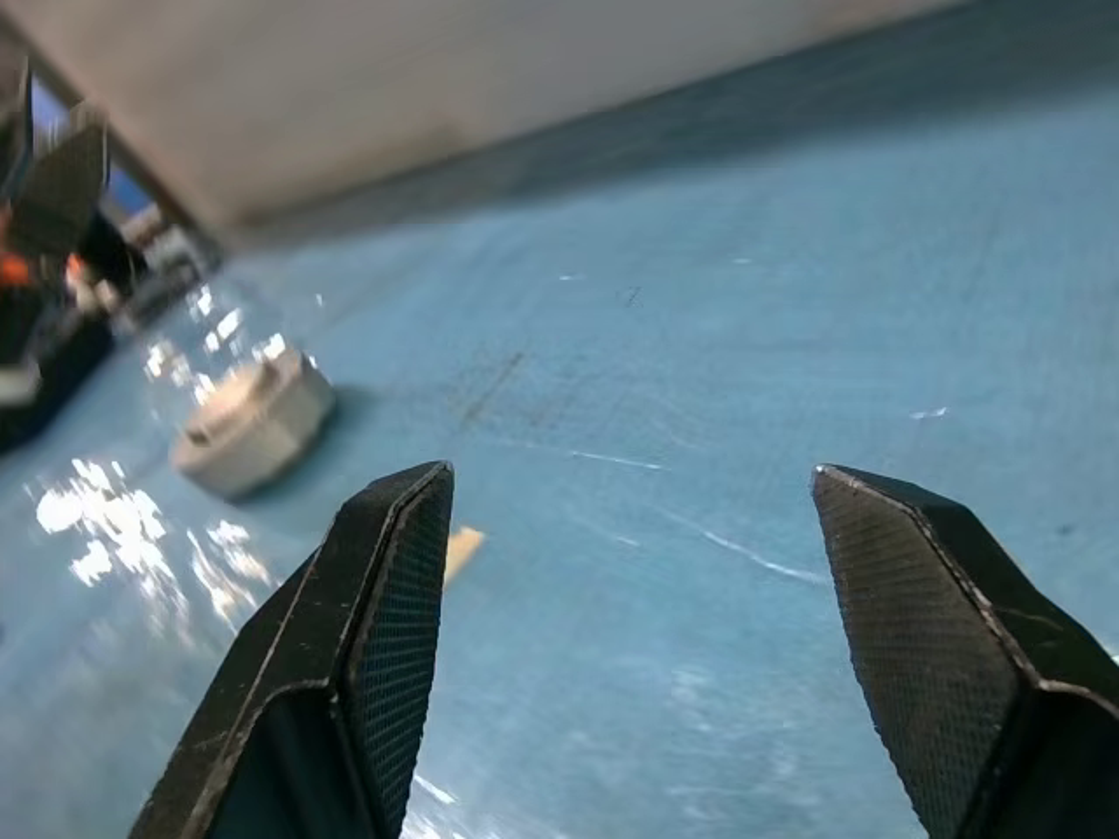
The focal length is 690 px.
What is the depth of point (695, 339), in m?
0.293
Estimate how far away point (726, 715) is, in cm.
17.2
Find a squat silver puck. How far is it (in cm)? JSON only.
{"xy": [257, 423], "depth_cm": 37.2}
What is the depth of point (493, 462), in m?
0.297
